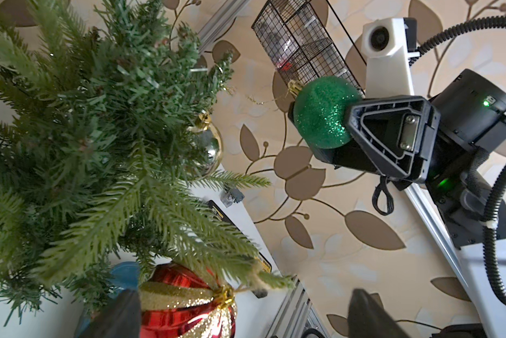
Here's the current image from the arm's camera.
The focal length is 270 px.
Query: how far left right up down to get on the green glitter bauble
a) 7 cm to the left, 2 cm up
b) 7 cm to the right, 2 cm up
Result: b
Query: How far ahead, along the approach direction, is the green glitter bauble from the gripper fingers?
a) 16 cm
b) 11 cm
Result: a
